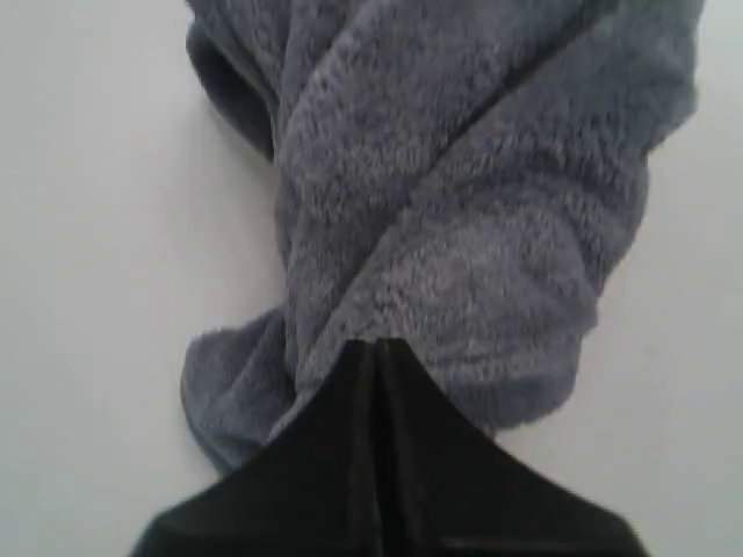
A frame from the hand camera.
In the left-right direction, the towel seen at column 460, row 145 is displaced from the claw by 1.0 inches to the right.
The gripper's remaining advance to be level with the towel is 2.6 inches.
In image space, the end effector points at the towel after moving up.
